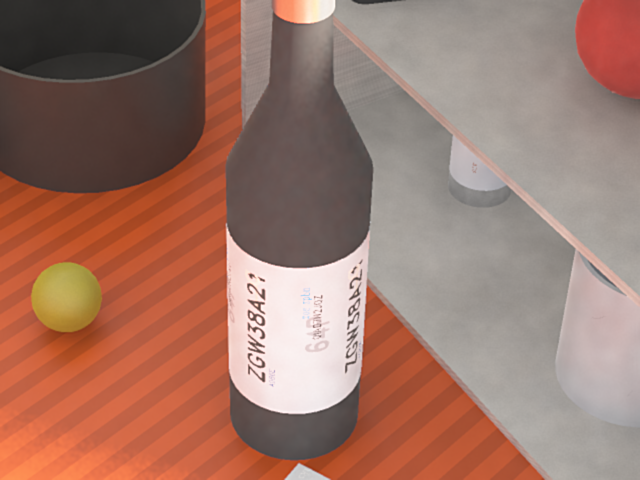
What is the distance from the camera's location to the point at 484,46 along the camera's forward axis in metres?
0.906

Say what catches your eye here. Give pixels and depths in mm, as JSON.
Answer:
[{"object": "ball", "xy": [66, 297], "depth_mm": 944}]

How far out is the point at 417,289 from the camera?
3.283 feet

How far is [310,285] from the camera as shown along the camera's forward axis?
809 millimetres

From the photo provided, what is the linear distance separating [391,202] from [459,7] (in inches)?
6.87

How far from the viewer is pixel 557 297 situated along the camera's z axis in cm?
99.8

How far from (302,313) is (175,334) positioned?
0.173m

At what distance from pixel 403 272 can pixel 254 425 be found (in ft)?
0.568

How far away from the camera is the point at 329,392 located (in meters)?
0.870

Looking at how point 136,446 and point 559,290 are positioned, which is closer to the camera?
point 136,446

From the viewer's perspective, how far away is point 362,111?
114.0 centimetres

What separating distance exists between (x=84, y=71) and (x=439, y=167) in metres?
0.281

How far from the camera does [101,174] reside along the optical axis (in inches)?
41.85

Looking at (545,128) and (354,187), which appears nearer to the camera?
(354,187)

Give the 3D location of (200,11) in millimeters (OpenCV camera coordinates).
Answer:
(-83, -159, 1089)

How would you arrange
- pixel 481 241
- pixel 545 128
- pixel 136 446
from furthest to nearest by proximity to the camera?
pixel 481 241 > pixel 136 446 > pixel 545 128

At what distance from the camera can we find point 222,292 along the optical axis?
1003 millimetres

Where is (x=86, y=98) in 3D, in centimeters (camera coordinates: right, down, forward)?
(-15.1, -9.2, 101.7)
